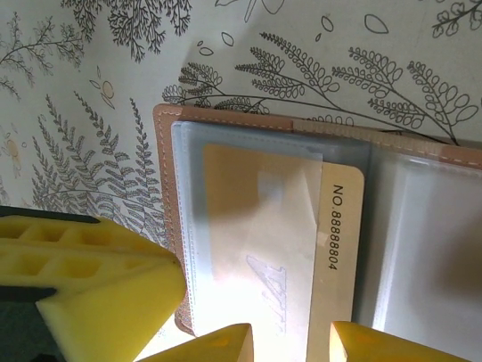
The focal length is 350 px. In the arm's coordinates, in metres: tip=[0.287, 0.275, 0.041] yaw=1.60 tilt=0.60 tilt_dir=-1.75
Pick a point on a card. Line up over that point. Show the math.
Card: pixel (290, 349)
Spot straight below the gripper: (319, 310)
Gap right in the picture ~ -0.012 m
Gap up in the picture ~ -0.020 m
Picture right, in the arm's axes = (cos(yaw), sin(yaw)) = (cos(1.60), sin(1.60)) = (-0.029, 1.000)
Picture up, in the arm's axes = (-sin(yaw), cos(yaw)) = (-1.000, -0.029)
Move = gap right * picture right + gap up * picture up = -0.012 * (-0.029, 1.000) + (-0.020) * (-1.000, -0.029) = (0.020, -0.011) m
New position = tip + move = (0.287, 0.275) + (0.020, -0.011) = (0.307, 0.264) m
Distance to move = sqrt(0.020**2 + (-0.011)**2) = 0.023 m
Lined up to begin with (within 0.02 m)? 0.023 >= 0.02, so no
